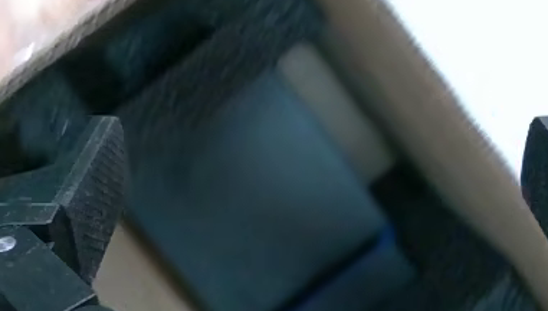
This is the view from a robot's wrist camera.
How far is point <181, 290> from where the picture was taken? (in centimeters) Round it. Around 53 cm.
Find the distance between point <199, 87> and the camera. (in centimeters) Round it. Around 44 cm.
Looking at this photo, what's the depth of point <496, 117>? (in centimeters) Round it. Around 49 cm.
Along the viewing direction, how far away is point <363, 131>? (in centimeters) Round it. Around 55 cm.
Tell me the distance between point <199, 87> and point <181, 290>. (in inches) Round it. Around 7 in.
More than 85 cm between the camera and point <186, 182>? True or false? False.
